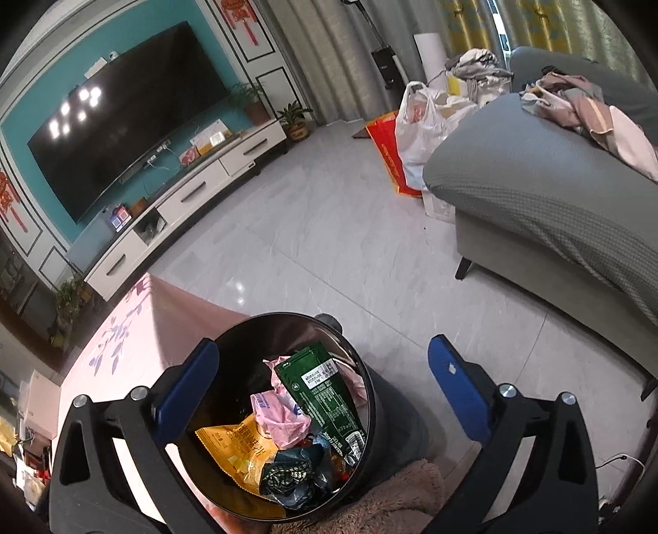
Operator: How far back from the lens is pixel (x=118, y=253) in inches? Format: JSON
Robot: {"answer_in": 55.2}
Operator: How far off is pixel (x=284, y=332) from the wrappers located at (x=288, y=419) in inches? Format: JSON
Robot: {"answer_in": 4.0}
Operator: depth check: pixel (x=284, y=332) beyond the wrappers located at (x=288, y=419)? Format: JSON
Robot: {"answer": true}
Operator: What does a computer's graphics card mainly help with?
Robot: Rendering images and video
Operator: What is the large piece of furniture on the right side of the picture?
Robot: It is a grey sofa with some clothes lying on it.
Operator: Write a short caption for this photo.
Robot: A gripper's view of a dark bin holding colourful wrappers in a living room with a sofa and a wall-mounted TV.
Operator: dist pixel (x=118, y=253) to pixel (x=159, y=254) in inches? Format: JSON
Robot: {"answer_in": 13.9}
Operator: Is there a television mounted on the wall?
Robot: Yes, there is.
